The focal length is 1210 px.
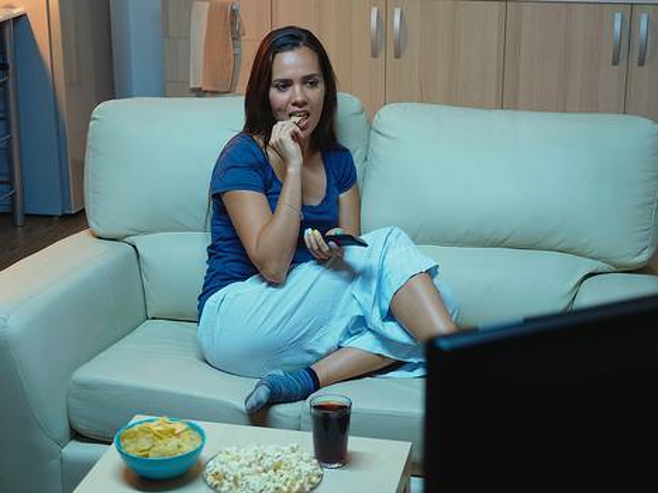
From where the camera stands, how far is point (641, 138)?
2748 millimetres

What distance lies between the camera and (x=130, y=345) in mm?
2709

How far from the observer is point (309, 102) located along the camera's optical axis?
2.75 meters

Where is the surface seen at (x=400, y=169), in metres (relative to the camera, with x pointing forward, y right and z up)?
(2.81, 0.17, 0.18)

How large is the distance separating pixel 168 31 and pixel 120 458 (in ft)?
11.2

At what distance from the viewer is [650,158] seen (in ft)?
8.99

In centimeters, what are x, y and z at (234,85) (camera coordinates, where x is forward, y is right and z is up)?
(521, -41, 70)

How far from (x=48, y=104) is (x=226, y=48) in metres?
0.78

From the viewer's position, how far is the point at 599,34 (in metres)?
4.92

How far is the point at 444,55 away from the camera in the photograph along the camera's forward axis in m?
5.05

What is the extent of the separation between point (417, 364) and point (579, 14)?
8.99 feet

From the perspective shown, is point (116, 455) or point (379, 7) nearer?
point (116, 455)

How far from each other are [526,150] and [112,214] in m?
0.99

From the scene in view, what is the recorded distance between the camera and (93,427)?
2516 mm

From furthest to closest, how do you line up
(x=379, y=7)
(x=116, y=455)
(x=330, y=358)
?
(x=379, y=7) > (x=330, y=358) > (x=116, y=455)

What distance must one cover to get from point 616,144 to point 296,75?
2.43 feet

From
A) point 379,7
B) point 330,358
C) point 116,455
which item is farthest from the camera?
point 379,7

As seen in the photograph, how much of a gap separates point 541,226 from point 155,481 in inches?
45.1

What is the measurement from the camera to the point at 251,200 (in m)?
2.62

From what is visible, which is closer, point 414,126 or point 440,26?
point 414,126

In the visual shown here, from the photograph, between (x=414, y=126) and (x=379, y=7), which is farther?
(x=379, y=7)

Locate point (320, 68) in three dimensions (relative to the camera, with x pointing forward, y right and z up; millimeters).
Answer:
(2786, -20, 412)

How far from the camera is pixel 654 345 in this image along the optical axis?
0.72m
